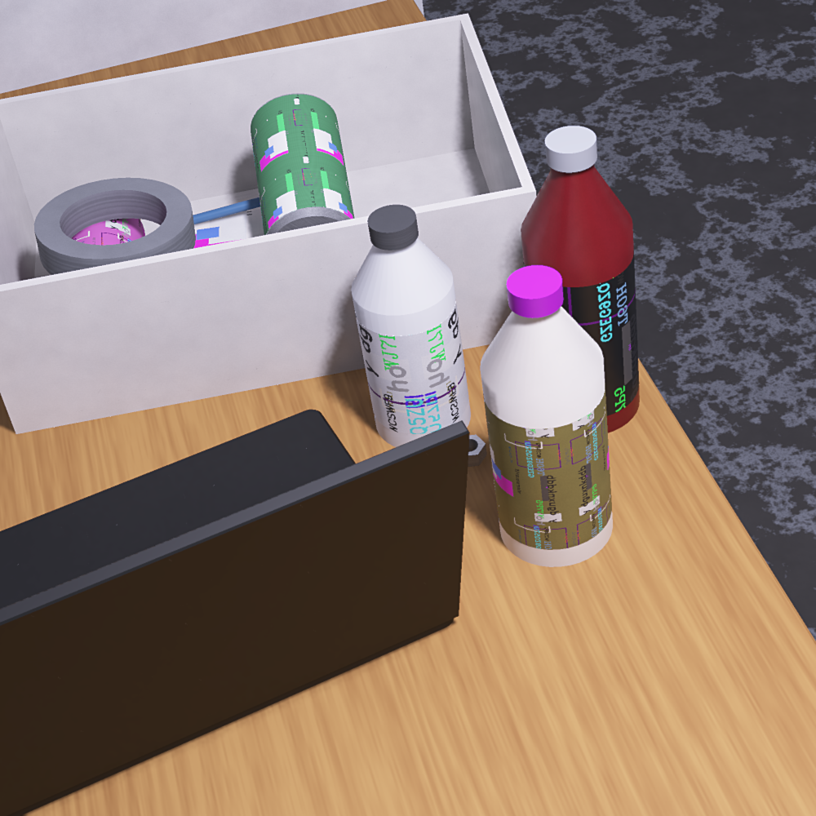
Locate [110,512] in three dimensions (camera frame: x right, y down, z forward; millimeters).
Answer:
(-191, 67, 1033)

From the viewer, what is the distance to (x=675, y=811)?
82.7 centimetres

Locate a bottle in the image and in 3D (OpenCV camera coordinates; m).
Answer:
(547,427), at (0.077, 0.011, 0.892)

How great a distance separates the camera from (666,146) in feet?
8.272

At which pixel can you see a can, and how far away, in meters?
(299, 164), 1.146 meters

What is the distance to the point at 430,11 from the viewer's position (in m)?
2.960

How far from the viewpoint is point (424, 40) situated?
4.116ft

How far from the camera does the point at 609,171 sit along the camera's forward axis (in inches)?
97.93

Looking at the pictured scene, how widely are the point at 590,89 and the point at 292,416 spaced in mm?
1728

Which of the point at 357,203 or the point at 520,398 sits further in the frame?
the point at 357,203

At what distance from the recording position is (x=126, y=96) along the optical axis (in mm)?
1249

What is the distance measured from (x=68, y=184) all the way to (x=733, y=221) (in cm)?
130.1

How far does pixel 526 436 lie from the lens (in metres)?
0.899

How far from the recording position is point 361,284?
996mm

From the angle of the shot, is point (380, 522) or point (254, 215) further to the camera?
point (254, 215)

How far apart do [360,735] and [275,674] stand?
0.058m

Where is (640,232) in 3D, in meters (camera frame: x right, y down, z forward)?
(0.342, -0.258, 2.358)

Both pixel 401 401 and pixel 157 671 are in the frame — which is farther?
pixel 401 401

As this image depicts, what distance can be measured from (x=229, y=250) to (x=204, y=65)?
254 millimetres
